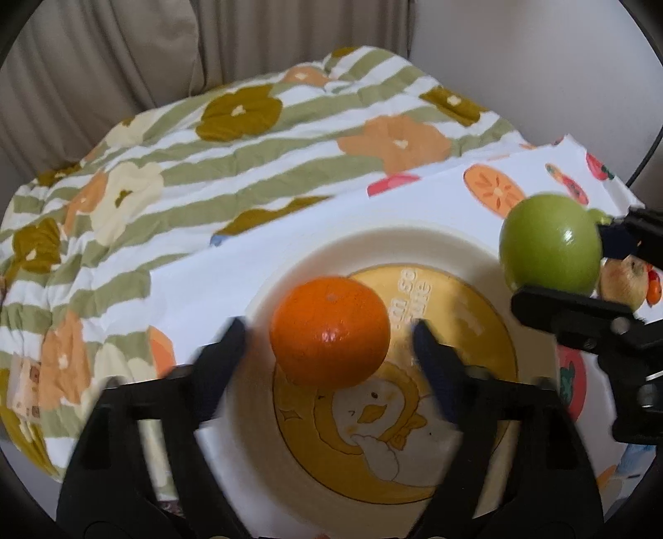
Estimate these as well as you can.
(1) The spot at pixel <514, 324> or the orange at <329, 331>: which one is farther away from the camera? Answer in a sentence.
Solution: Of the spot at pixel <514, 324> and the orange at <329, 331>, the more distant from the viewpoint is the spot at pixel <514, 324>.
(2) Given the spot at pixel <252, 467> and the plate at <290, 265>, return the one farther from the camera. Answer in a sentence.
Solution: Depth comparison of the spot at pixel <252, 467> and the plate at <290, 265>: the farther is the plate at <290, 265>.
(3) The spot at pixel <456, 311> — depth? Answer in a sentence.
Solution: The depth of the spot at pixel <456, 311> is 6.1 inches.
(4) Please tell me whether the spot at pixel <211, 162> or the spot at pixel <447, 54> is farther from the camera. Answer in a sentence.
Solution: Between the spot at pixel <211, 162> and the spot at pixel <447, 54>, the one lying at greater depth is the spot at pixel <447, 54>.
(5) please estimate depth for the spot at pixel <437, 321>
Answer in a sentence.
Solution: Along the camera's viewing axis, the spot at pixel <437, 321> is 6.0 inches out.
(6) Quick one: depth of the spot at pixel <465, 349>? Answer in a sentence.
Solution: From the lens, the spot at pixel <465, 349> is about 5.6 inches away.
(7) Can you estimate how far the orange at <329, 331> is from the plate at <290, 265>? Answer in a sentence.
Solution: The distance separating the plate at <290, 265> and the orange at <329, 331> is roughly 2.1 inches.
